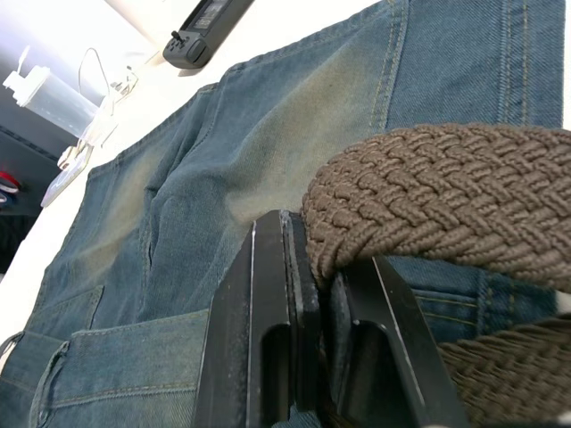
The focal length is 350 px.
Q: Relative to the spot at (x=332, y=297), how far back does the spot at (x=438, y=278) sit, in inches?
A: 2.3
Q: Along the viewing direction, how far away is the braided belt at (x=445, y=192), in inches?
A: 2.3
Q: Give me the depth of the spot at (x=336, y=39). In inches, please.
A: 10.0
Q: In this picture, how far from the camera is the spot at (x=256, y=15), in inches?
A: 17.1
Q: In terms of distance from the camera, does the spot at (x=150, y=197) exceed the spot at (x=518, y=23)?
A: yes
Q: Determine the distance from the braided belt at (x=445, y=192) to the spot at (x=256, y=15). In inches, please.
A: 17.6
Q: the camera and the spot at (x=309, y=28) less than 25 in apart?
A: yes
